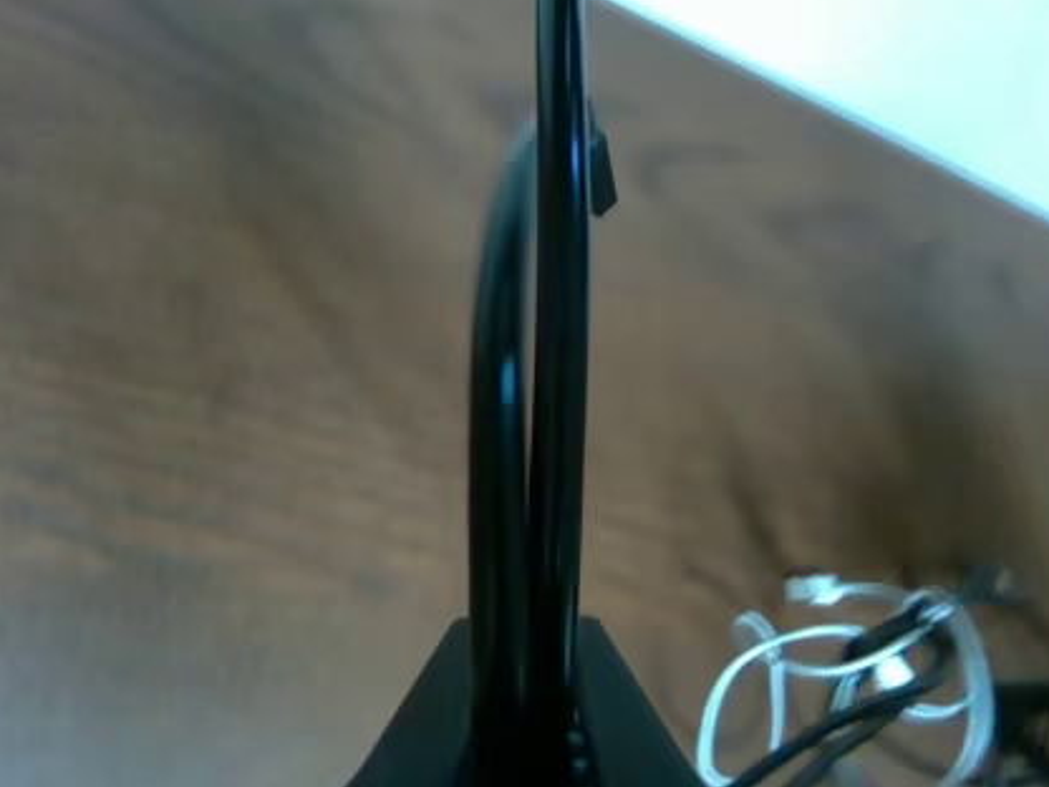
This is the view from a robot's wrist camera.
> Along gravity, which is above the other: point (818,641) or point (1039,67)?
Point (1039,67)
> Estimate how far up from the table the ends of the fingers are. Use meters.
0.25 m
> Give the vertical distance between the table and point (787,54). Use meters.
0.02 m
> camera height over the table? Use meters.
0.34 m
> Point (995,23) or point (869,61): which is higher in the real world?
Point (995,23)
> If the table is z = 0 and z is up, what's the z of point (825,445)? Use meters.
0.00 m
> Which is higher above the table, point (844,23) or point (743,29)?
Point (844,23)
